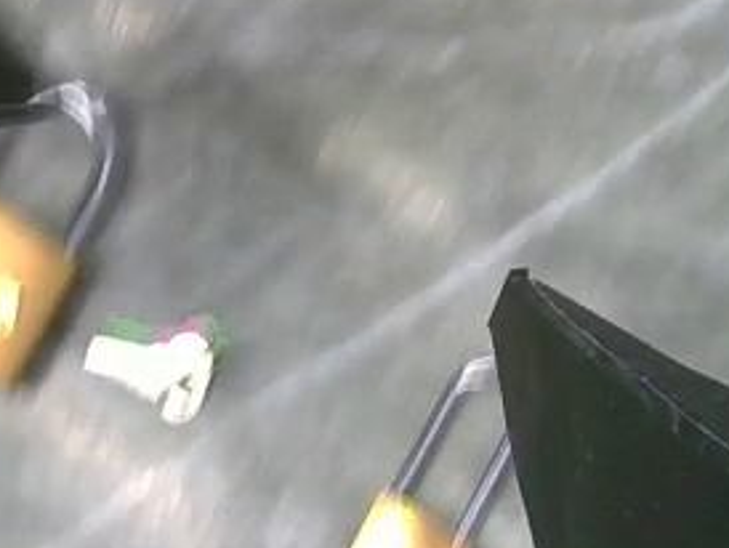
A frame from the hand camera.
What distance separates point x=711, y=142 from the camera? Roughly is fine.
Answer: Around 312 mm.
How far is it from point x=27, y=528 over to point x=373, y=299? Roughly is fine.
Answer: Around 136 mm.
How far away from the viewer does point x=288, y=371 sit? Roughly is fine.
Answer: Around 328 mm.
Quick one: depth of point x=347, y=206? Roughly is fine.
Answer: Around 329 mm.
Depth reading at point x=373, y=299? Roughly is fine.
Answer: Around 325 mm.
